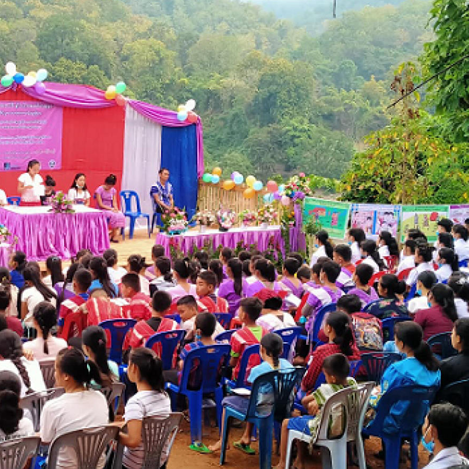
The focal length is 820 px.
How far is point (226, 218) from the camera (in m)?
12.00
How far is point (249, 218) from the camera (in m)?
12.45
